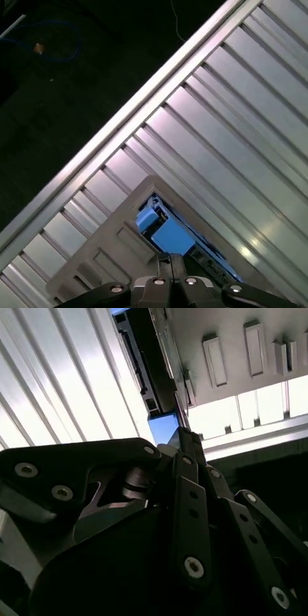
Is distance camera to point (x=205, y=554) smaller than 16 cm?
Yes
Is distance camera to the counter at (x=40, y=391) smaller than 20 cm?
No
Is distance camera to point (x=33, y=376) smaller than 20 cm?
No
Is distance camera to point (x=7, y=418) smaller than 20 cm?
No
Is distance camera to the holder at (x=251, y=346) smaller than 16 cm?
No
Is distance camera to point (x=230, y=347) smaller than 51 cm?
Yes
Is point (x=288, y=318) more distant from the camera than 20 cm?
Yes
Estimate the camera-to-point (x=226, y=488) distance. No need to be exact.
Roughly 12 cm from the viewpoint.
